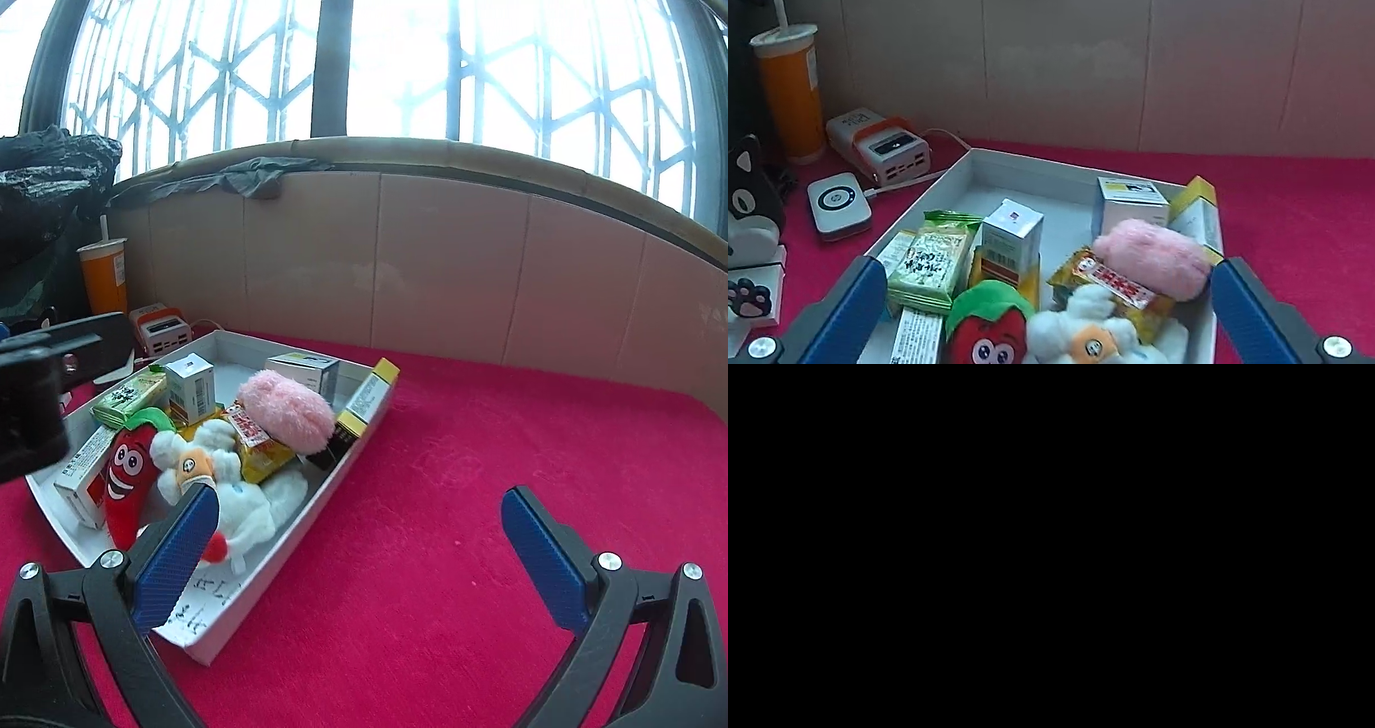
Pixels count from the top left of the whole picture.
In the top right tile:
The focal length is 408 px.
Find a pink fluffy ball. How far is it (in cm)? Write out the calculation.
Pixel: (1152, 258)
Endpoints: (1139, 284), (1165, 228)
Span in pixels = sqrt((1165 - 1139)**2 + (284 - 228)**2) = 62 px
True span ~ 3.8 cm
Depth = focal length * true span / span in pixels = 408 * 3.8 / 62 = 25.0 cm
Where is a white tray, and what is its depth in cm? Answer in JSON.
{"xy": [1017, 164], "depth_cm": 42.1}
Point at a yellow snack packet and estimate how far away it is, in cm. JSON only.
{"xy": [1116, 287], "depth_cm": 24.5}
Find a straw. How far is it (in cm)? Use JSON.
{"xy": [781, 12], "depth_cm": 41.5}
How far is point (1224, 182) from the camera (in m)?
0.450
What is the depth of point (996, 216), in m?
0.271
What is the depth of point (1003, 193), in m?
0.425
